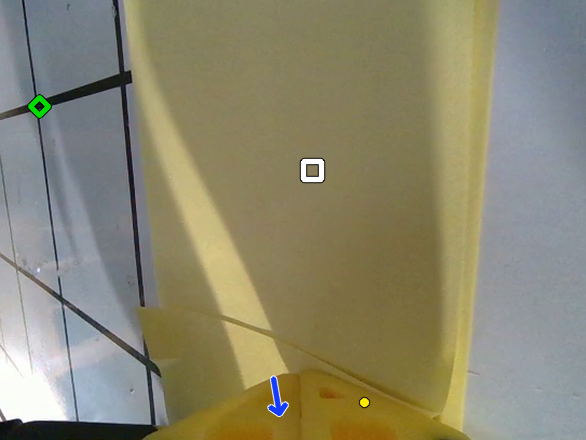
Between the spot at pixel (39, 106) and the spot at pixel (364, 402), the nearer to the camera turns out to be the spot at pixel (364, 402).
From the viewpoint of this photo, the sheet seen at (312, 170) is 8 centimetres away.
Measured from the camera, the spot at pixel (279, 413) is 7 centimetres away.
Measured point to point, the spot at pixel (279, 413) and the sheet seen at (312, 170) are 5 centimetres apart.
